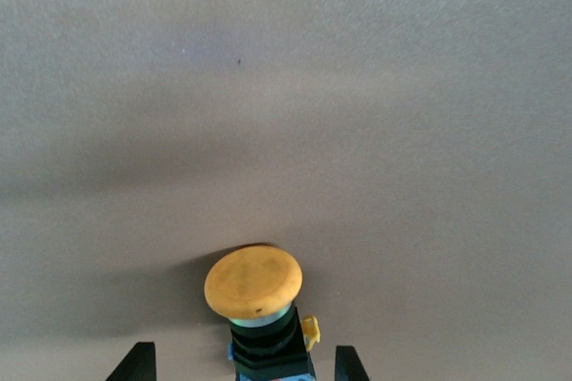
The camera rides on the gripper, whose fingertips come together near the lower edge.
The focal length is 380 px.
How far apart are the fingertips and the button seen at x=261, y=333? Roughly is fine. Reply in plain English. It's 28 millimetres.
